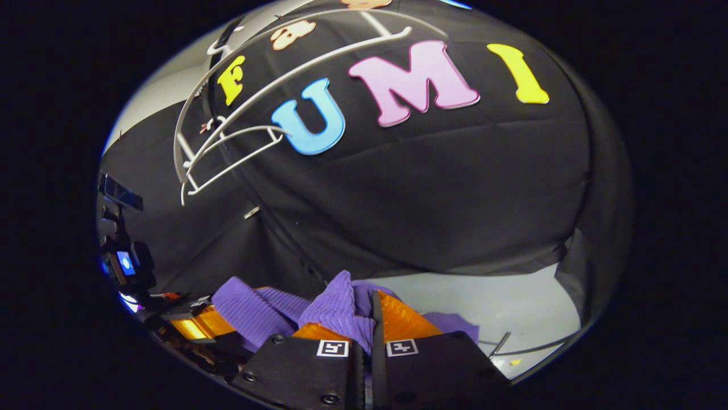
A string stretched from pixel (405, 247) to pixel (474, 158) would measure 56.3 cm.
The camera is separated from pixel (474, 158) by 49.9 cm.
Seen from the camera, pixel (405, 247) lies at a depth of 85.6 cm.
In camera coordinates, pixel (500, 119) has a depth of 37.8 cm.
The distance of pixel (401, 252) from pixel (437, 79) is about 85.2 cm.
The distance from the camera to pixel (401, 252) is 88.3 cm.
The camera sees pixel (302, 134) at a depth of 63.1 cm.
